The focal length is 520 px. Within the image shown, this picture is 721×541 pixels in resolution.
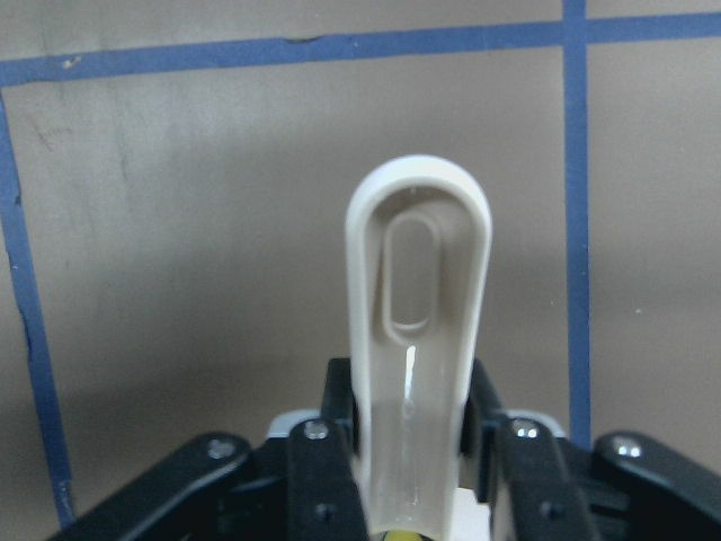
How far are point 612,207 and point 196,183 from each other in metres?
0.174

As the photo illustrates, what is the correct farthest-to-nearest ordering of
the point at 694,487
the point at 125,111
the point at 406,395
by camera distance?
the point at 125,111 > the point at 406,395 > the point at 694,487

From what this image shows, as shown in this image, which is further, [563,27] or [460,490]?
[563,27]

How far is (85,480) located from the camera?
226 millimetres

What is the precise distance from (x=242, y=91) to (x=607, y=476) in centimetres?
18.3

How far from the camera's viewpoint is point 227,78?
20.9cm

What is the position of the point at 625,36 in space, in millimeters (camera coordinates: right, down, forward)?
(107, -95, 213)

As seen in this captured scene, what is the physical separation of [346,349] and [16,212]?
0.147m

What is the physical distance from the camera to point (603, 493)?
0.102m

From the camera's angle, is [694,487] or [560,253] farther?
[560,253]

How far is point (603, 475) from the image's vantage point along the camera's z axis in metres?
0.102

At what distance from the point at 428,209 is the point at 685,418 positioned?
182 mm

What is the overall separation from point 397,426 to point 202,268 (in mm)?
112

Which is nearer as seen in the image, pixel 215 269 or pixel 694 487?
pixel 694 487

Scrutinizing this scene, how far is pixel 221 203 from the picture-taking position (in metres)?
0.215

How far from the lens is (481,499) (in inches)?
4.77

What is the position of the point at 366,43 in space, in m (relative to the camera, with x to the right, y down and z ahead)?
(0.001, -0.091, 0.209)

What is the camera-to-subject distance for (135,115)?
20.9 centimetres

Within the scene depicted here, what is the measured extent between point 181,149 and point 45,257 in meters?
0.072

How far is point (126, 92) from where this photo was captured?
208mm

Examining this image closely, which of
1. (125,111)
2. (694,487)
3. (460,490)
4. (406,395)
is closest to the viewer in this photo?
(694,487)

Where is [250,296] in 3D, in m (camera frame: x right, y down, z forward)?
(-0.048, 0.012, 0.220)

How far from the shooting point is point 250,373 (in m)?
0.223
